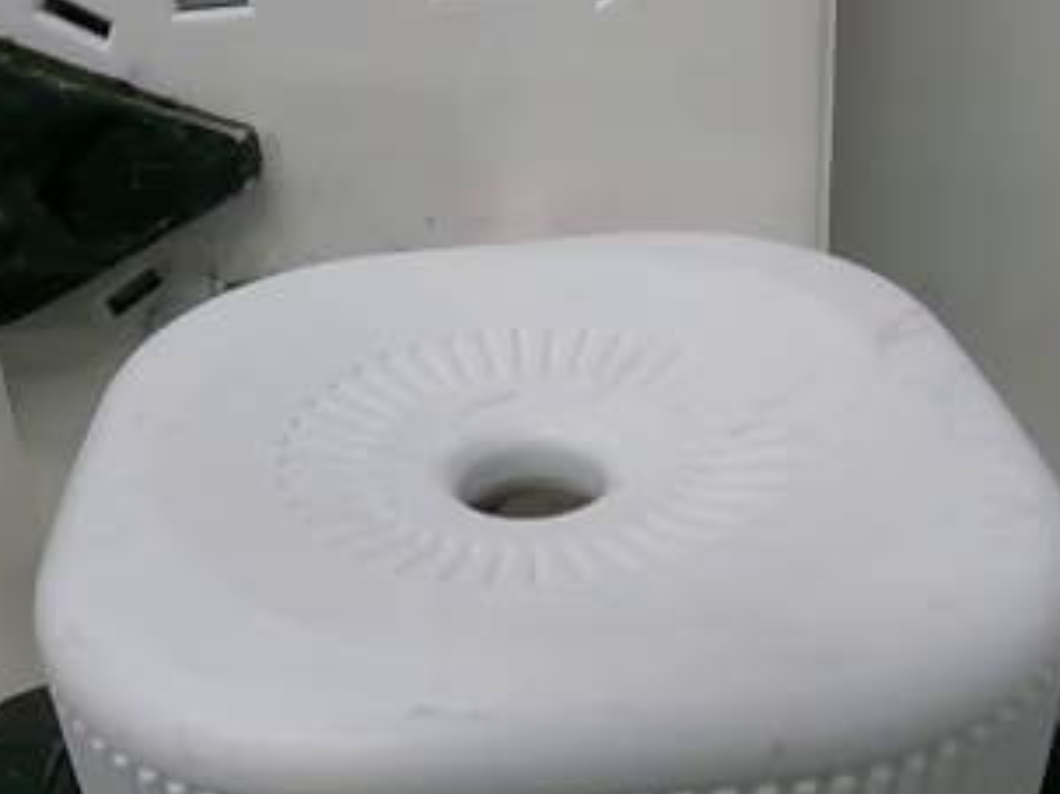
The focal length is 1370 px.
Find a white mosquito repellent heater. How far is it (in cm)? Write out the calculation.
Pixel: (550, 624)
Opposite edges: (77, 772), (1054, 708)
Span in pixels = √((1054 - 77)² + (772 - 708)²) = 979 px
Real span ≈ 5.0 cm
Depth = focal length × real span / span in pixels = 1370 × 5.0 / 979 = 7.0 cm
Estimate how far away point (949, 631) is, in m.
0.064
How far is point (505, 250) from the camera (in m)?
0.104
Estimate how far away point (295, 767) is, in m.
0.062
